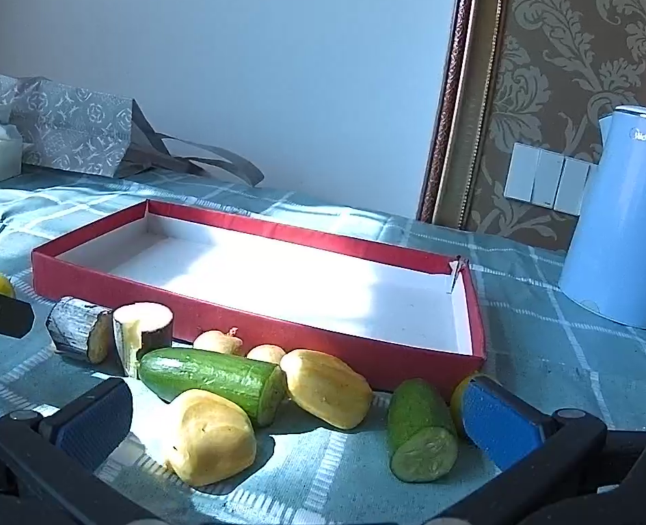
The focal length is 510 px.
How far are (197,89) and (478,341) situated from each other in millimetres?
780

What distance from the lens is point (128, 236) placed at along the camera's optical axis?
18.07 inches

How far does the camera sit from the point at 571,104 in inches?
28.63

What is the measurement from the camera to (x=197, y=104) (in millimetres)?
920

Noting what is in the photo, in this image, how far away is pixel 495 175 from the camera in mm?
782

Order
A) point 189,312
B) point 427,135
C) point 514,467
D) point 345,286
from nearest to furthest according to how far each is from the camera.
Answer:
point 514,467
point 189,312
point 345,286
point 427,135

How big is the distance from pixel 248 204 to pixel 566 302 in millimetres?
417

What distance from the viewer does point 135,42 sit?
91.5cm

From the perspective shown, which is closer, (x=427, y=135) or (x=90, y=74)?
(x=427, y=135)

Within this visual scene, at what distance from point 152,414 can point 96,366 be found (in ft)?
0.183

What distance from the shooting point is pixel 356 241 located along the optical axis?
478mm

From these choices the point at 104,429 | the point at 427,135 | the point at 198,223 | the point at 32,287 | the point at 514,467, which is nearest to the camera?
the point at 514,467

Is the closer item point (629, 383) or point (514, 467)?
point (514, 467)

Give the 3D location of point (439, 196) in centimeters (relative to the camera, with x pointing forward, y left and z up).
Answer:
(80.2, -18.8, 10.5)

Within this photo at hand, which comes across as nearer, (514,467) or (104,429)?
(514,467)

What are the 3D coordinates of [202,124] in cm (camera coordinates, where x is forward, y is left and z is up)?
(92.8, 22.8, 26.2)

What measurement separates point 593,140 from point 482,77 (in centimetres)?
21.2

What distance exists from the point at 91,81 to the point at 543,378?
100.5 centimetres

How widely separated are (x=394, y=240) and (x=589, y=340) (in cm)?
27.1

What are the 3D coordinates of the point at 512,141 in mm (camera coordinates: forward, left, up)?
(763, -304, 192)

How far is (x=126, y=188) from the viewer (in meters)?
0.650

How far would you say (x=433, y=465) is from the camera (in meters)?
0.229

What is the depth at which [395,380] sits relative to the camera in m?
0.298
